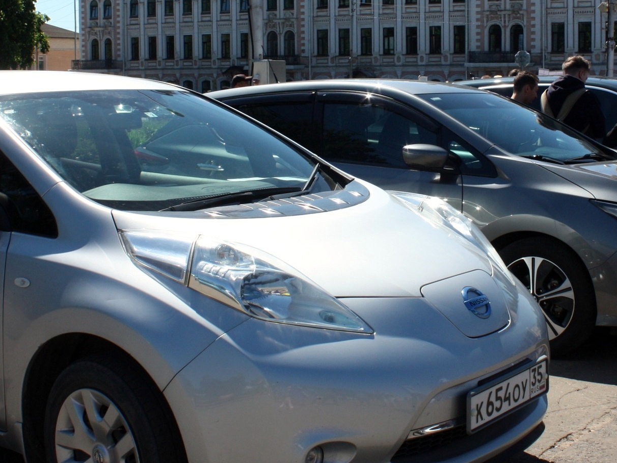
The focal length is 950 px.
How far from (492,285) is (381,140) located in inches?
111

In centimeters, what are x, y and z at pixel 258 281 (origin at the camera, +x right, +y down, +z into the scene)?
(-16, 16, 309)

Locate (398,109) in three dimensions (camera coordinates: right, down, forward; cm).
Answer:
(60, -81, 622)

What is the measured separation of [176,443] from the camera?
10.1 feet

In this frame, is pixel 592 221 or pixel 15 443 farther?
pixel 592 221

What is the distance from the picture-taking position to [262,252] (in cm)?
322

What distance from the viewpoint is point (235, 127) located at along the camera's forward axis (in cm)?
448

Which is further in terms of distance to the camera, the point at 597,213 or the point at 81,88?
the point at 597,213

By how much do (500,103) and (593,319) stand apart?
1.96m

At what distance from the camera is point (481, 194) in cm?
572

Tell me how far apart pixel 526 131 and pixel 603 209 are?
44.8 inches

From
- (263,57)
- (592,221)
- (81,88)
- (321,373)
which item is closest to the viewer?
(321,373)

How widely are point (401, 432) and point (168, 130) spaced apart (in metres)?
1.85

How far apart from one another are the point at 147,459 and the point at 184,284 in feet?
1.81

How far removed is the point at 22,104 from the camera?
3.94m

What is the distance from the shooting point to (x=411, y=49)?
70.8 m

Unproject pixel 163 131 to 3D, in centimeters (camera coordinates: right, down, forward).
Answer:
(-63, -44, 420)

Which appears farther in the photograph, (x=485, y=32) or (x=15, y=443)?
(x=485, y=32)

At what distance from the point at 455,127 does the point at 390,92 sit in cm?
57

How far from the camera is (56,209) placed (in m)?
3.45

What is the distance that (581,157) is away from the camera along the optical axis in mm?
6168

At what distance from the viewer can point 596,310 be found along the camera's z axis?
17.4 ft

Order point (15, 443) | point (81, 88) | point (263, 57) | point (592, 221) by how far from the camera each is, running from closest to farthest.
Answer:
point (15, 443), point (81, 88), point (592, 221), point (263, 57)
